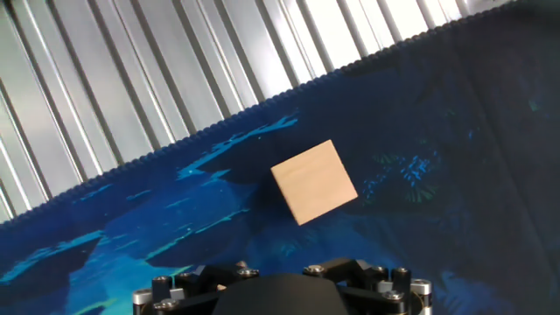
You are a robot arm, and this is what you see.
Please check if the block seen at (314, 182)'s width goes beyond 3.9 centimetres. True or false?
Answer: True.
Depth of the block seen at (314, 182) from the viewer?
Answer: 36.1 centimetres.
